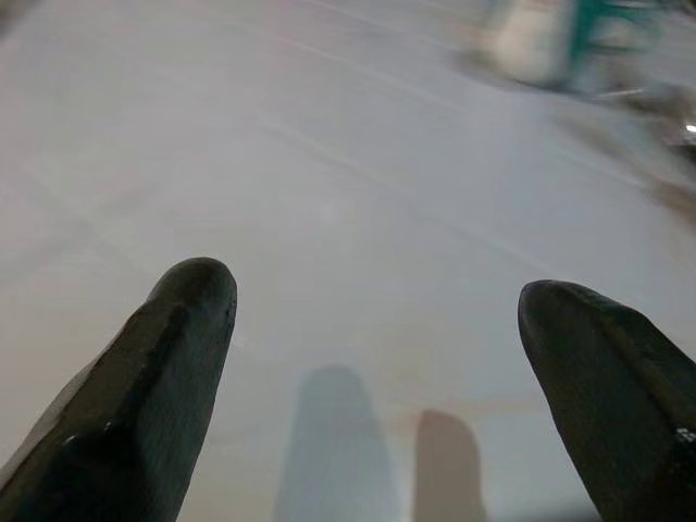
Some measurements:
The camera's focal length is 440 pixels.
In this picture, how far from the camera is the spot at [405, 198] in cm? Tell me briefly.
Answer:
About 21.7 centimetres from the camera.
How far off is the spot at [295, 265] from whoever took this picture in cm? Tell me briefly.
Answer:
About 17.7 centimetres from the camera.
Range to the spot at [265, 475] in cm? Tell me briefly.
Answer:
Roughly 12.0 centimetres from the viewpoint.
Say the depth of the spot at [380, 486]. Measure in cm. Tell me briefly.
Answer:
Maybe 12.2 centimetres.
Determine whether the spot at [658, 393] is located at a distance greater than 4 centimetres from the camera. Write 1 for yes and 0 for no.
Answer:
1
